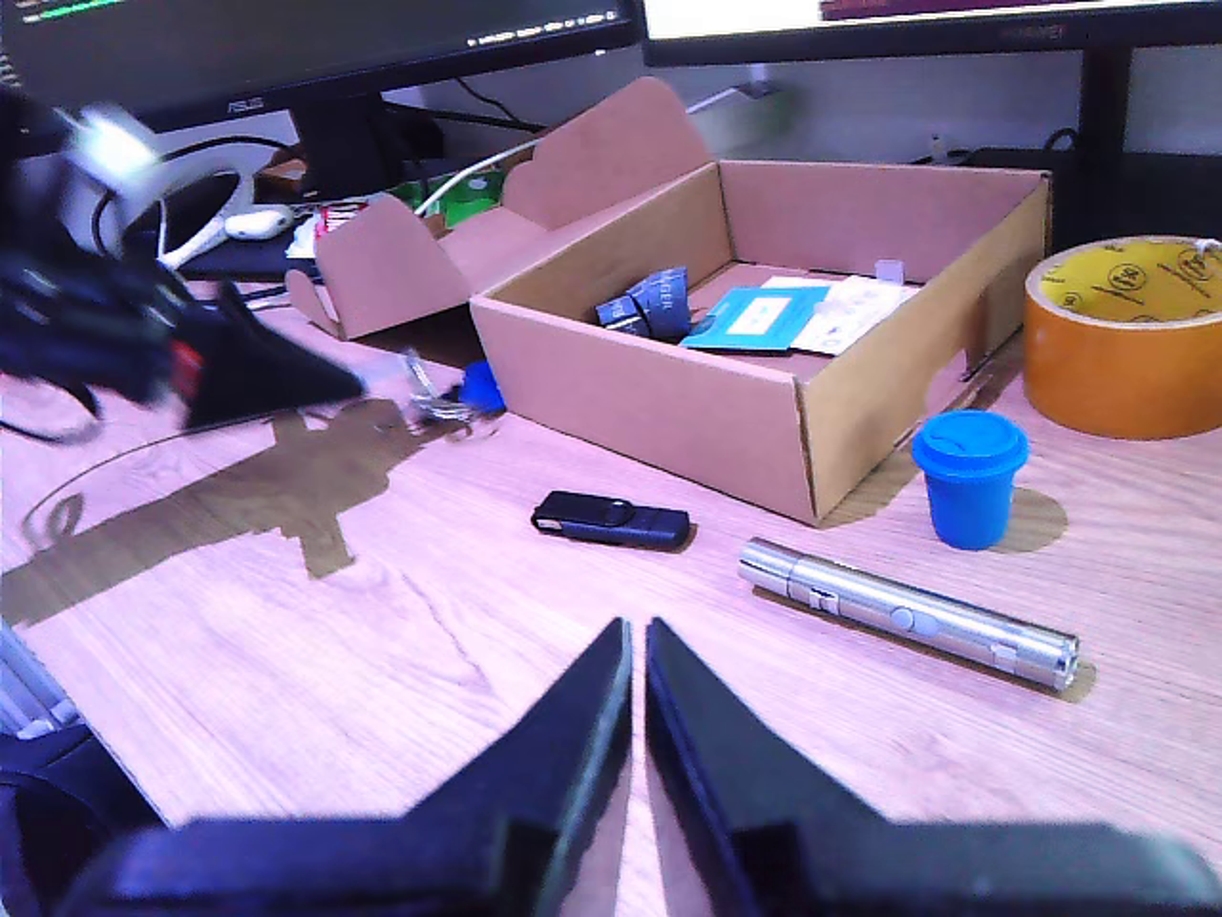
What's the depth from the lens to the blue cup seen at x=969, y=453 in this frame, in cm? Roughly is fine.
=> Roughly 29 cm from the viewpoint.
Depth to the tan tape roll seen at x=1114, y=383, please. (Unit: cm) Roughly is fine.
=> That's 34 cm.
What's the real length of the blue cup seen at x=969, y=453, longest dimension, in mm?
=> Somewhere around 49 mm.
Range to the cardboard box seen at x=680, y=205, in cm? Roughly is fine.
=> 52 cm.
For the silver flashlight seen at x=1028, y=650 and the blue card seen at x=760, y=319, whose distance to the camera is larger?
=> The blue card is deeper.
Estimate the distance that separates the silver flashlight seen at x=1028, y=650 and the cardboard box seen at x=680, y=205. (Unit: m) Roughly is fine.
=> About 0.35 m, straight-line.
